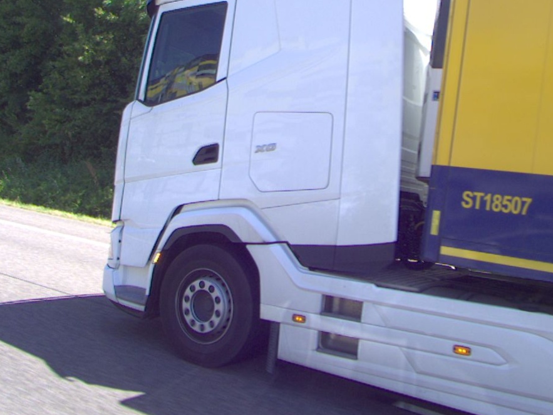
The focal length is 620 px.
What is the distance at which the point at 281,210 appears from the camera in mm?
4752

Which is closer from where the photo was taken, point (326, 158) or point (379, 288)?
point (379, 288)

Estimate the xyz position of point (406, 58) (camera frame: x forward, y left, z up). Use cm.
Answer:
(423, -91, 99)

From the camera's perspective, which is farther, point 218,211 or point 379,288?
point 218,211

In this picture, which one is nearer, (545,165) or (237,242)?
(545,165)

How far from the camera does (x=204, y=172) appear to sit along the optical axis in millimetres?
5223

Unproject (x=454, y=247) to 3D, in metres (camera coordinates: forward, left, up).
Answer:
(4.01, -1.17, -0.25)

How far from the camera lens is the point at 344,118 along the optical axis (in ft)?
14.7

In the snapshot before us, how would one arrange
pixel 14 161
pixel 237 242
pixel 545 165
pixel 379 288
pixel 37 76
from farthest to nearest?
pixel 37 76
pixel 14 161
pixel 237 242
pixel 379 288
pixel 545 165

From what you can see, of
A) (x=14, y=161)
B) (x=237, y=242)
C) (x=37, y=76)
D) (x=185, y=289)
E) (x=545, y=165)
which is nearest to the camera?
(x=545, y=165)

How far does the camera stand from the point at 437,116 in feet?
13.5

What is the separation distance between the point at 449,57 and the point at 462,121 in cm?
42

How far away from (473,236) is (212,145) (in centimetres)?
228

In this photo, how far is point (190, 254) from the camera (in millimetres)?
5270

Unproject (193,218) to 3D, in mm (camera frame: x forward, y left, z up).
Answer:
(5311, 697, -90)

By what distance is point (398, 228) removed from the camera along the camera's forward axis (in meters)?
4.23

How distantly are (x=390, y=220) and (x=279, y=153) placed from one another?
3.40ft

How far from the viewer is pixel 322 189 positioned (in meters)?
4.56

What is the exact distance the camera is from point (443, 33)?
410 centimetres

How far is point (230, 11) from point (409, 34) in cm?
178

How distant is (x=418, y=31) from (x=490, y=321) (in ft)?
6.29

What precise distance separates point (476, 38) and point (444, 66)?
265 mm

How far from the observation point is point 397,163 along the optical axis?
424cm
